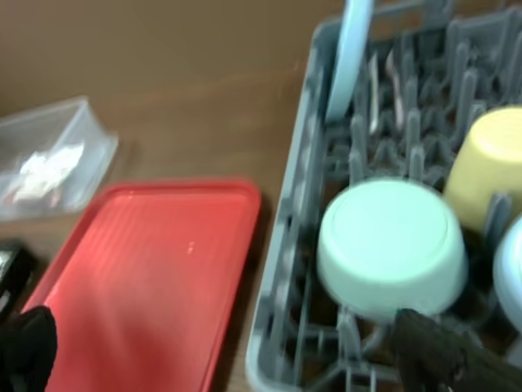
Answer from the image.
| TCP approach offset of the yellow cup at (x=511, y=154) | 16.7 cm |
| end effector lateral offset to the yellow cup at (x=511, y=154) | 20.3 cm right |
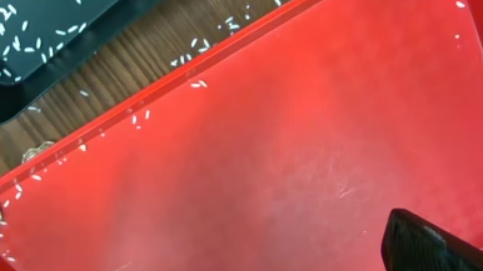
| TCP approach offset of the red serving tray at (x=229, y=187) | 16.9 cm |
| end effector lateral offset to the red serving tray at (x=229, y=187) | 3.0 cm right |
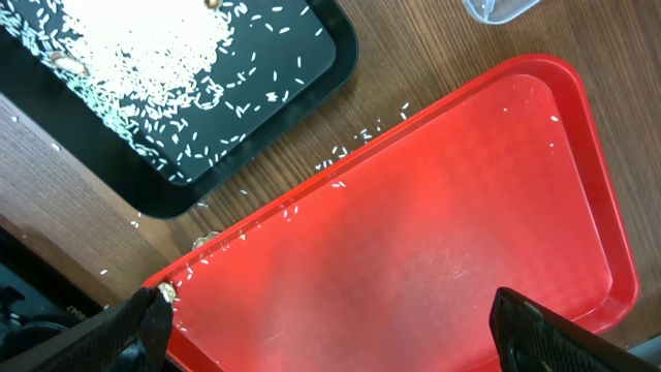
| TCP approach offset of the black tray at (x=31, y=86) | 15.3 cm |
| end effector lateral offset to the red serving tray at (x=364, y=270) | 3.0 cm right |
